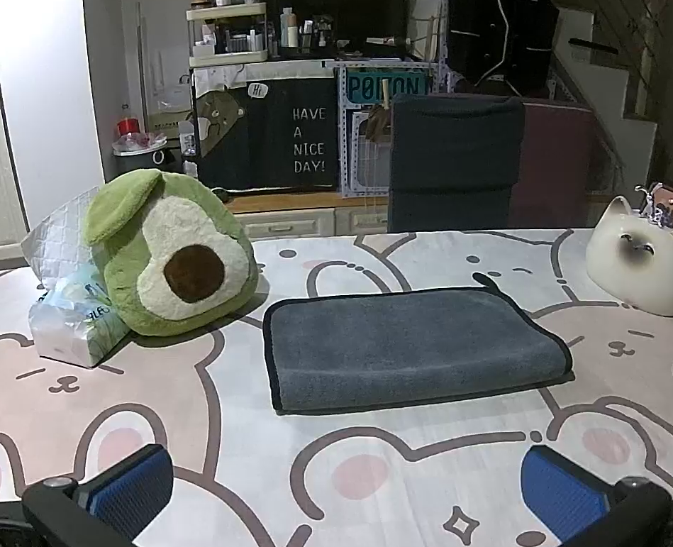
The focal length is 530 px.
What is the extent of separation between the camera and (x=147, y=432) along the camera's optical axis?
17.39 inches

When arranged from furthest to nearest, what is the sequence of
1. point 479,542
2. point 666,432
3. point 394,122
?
point 394,122 > point 666,432 > point 479,542

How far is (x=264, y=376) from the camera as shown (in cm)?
51.1

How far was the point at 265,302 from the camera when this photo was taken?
0.63 meters

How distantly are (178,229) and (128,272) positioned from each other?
0.233ft

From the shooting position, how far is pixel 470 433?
43.8 centimetres

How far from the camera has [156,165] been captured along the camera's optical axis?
219.4 cm

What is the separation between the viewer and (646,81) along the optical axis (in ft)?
7.02

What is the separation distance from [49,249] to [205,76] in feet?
5.80

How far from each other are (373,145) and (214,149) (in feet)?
2.23

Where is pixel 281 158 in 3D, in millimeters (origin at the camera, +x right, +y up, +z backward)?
(-237, 501, -2264)

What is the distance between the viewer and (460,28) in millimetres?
1930

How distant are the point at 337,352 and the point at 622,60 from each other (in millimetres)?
2323

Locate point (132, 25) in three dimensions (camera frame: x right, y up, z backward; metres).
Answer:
(-0.958, 1.193, -2.181)

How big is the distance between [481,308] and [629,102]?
223.1 centimetres

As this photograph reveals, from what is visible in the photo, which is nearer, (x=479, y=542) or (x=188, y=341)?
(x=479, y=542)

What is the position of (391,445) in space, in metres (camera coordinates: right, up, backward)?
(0.046, -0.145, -0.430)

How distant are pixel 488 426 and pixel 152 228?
0.39 meters

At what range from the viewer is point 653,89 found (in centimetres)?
226.8

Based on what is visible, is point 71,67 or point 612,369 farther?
point 71,67

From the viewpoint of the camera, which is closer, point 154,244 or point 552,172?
point 154,244

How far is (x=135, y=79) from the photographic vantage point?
230.0cm

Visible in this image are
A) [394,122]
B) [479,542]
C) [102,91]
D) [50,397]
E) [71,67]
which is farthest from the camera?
[102,91]
